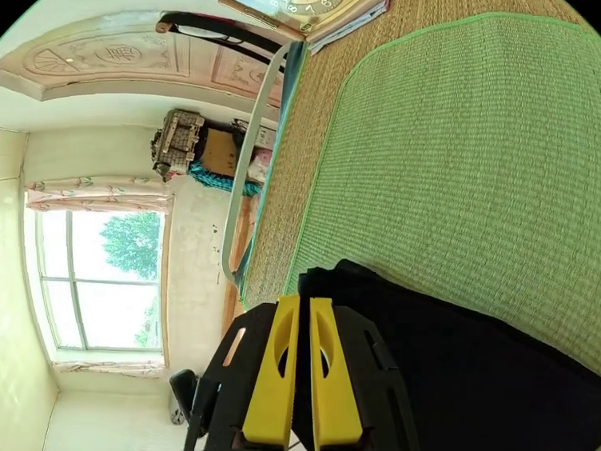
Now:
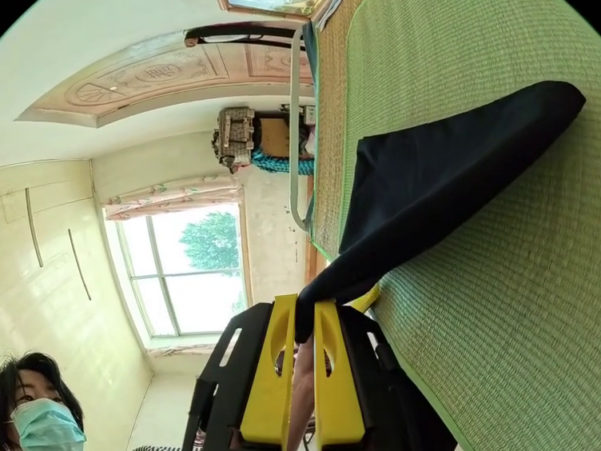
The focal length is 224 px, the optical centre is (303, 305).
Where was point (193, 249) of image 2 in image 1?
[111, 255]
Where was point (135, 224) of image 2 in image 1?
[54, 217]
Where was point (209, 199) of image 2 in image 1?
[135, 204]
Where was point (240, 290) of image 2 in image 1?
[154, 307]
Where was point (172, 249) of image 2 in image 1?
[88, 252]
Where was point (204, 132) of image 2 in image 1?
[143, 128]
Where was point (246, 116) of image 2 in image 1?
[195, 123]
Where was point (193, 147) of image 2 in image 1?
[129, 143]
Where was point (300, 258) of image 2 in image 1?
[221, 281]
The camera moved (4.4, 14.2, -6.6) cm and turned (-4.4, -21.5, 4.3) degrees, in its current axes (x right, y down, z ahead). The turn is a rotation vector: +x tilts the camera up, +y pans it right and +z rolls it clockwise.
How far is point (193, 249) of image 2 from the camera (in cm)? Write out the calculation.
Match in image 1: (111, 255)
Lens distortion: too large to triangulate
Depth: about 311.8 cm
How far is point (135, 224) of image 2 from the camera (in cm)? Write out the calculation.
Match in image 1: (54, 217)
Lens distortion: too large to triangulate
Depth: about 277.0 cm
